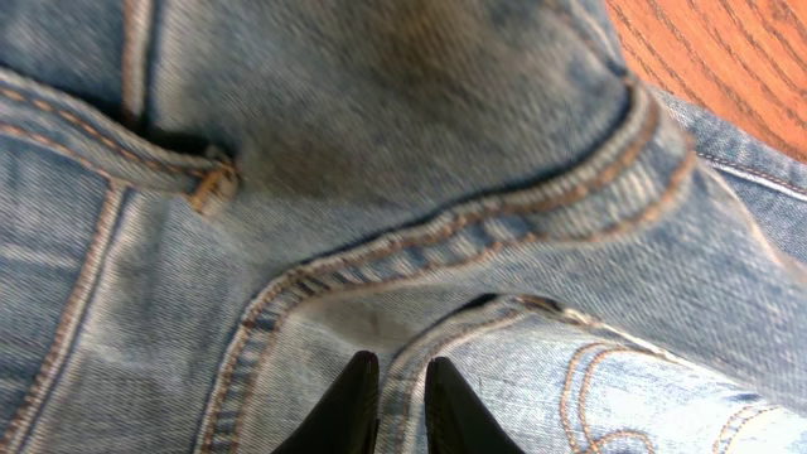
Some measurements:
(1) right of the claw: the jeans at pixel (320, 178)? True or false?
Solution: False.
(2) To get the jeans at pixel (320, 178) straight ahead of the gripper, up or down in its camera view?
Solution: up
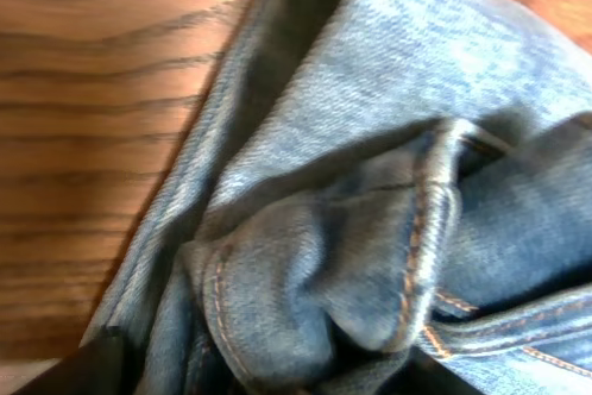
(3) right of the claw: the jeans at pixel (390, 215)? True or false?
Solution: True.
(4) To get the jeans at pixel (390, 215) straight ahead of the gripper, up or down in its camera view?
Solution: up
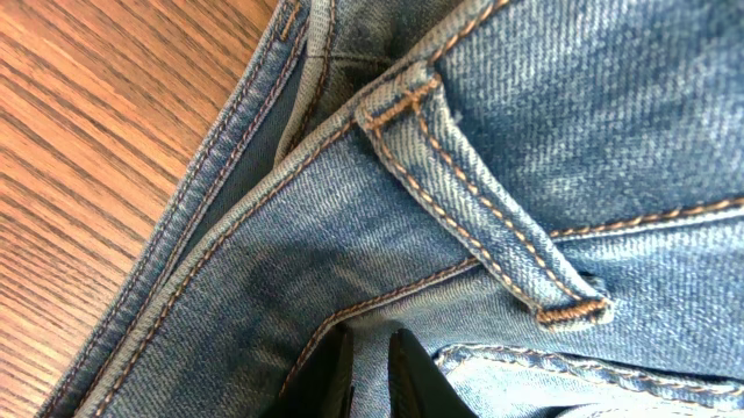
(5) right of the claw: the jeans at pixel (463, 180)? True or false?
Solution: True.
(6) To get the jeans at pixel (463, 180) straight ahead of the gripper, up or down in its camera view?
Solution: up
